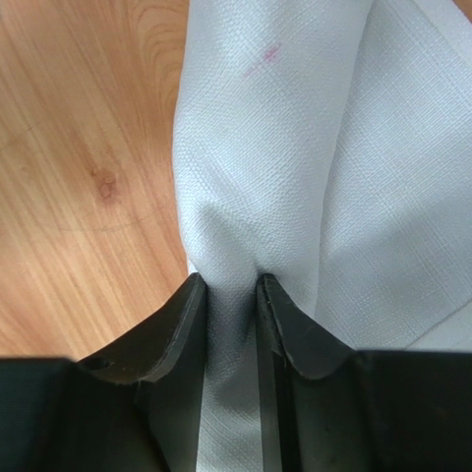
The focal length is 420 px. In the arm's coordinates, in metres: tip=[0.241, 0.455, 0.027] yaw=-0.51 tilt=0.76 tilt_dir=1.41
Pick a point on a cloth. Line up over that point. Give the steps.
Cloth: at (388, 181)
Where the gripper would land: (229, 283)
Error right in the image ≈ 0.052 m
Error up in the image ≈ 0.036 m
Image right, in the arm's axes = (cos(yaw), sin(yaw)) = (cos(-0.51), sin(-0.51)) = (0.873, -0.488)
Image up, in the arm's axes = (-sin(yaw), cos(yaw)) = (0.488, 0.873)
Move = error right * image right + error up * image up = 0.052 * (0.873, -0.488) + 0.036 * (0.488, 0.873) = (0.063, 0.006) m
Goal = tip + move = (0.241, 0.455) + (0.063, 0.006) = (0.304, 0.461) m
Length of the move = sqrt(0.063^2 + 0.006^2) = 0.063 m
Already lined up (within 0.02 m)? 0.063 >= 0.02, so no
